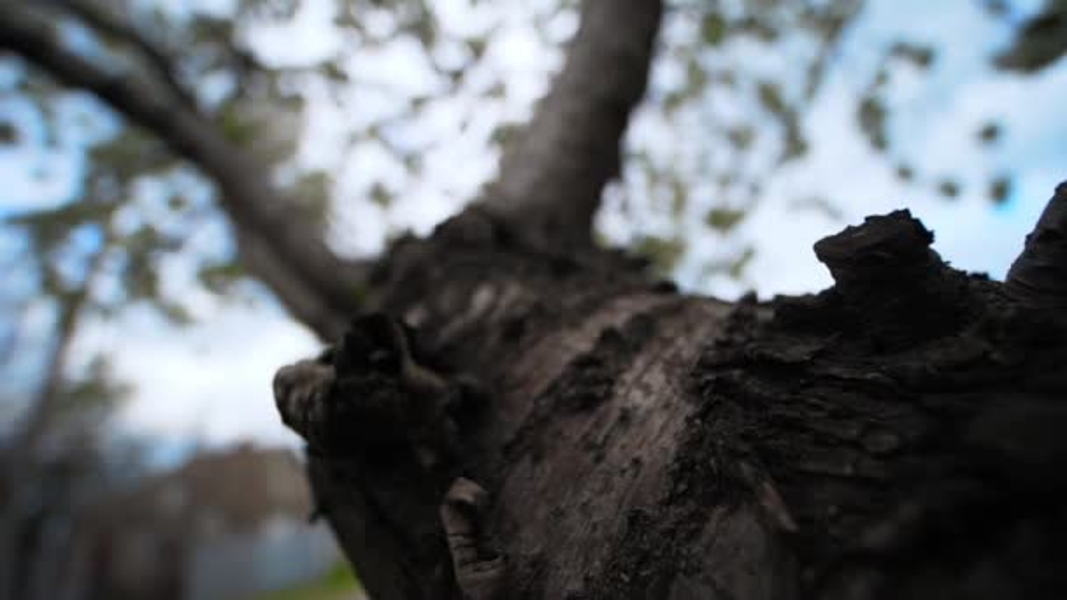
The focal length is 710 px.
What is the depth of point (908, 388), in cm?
24.2
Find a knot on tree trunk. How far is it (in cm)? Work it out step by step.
Location: (887, 285)
Opposite edges: (787, 302), (971, 293)
Span in pixels = √((971 − 787)² + (302 − 293)²) = 184 px
Real span ≈ 7.0 cm
Depth = focal length × real span ÷ span in pixels = 710 × 7.0 ÷ 184 = 27.0 cm
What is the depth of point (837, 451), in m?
0.23
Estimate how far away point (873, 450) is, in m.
0.23
